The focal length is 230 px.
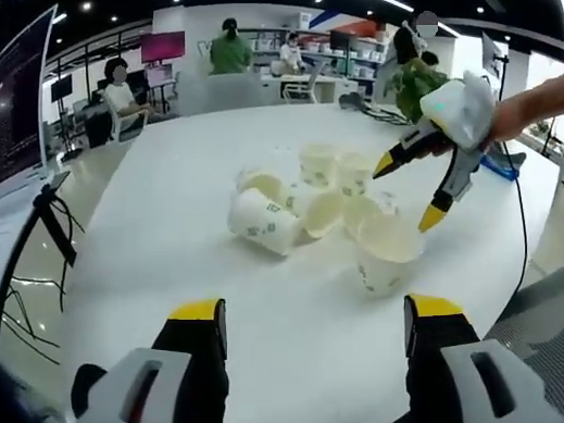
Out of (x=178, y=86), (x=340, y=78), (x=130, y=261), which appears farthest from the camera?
(x=340, y=78)

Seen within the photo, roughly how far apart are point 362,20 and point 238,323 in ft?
20.412

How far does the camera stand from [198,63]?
369.6cm

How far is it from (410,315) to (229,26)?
264.1 cm

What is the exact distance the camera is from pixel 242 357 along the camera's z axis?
7.87 inches

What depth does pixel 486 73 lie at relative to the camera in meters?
1.076

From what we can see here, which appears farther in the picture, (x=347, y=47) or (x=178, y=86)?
(x=347, y=47)

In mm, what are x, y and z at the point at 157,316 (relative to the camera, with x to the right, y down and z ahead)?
(-155, 129, 229)

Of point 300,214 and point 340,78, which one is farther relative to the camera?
point 340,78

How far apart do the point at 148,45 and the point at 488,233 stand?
3.177 metres

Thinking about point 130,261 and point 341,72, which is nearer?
point 130,261

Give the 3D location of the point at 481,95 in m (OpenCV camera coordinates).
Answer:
(0.186, -0.108, 0.134)

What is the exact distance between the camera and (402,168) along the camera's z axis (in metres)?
0.519

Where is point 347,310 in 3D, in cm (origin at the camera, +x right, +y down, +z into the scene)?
(7.1, 11.5, 24.0)

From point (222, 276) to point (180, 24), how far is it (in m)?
5.002

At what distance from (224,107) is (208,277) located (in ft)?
3.207

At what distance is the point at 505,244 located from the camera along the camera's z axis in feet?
0.915

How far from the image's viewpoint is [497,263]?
0.822 feet

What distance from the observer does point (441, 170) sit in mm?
518

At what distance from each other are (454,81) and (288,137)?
55.2cm

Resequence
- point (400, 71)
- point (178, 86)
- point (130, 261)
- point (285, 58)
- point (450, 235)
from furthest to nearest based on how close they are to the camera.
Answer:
1. point (285, 58)
2. point (178, 86)
3. point (400, 71)
4. point (450, 235)
5. point (130, 261)

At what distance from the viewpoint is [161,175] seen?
50.2 centimetres

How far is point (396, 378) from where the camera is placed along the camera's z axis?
0.164 m
